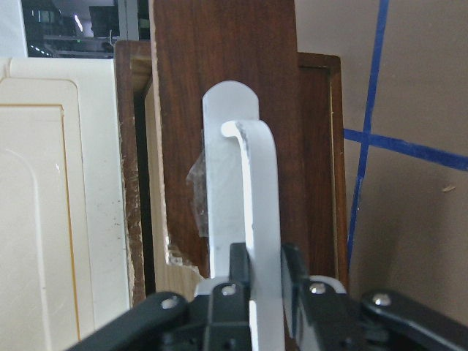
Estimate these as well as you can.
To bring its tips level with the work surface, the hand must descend 5.8 inches.
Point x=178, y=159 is 7.1 inches above the work surface.
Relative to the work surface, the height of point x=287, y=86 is 4.8 inches.
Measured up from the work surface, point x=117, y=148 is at 8.1 inches.
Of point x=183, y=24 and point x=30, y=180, point x=30, y=180 is higher.
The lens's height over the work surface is 8.3 inches.
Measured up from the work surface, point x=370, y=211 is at 0.0 inches.
